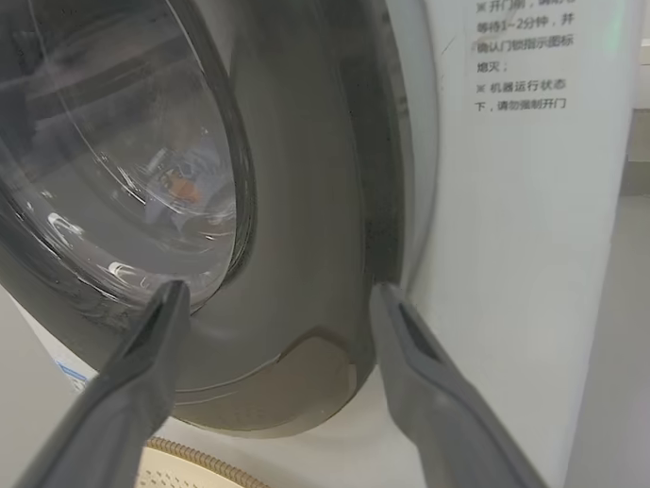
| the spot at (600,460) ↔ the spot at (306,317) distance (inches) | 18.7 |
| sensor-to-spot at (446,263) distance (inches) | 7.7 |
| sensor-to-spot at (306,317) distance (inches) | 7.6 |
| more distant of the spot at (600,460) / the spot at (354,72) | spot at (600,460) |
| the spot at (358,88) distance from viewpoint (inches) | 5.2 |
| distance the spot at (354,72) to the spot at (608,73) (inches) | 2.8 |
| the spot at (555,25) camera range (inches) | 5.3 |
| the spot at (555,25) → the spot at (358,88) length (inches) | 2.3 |
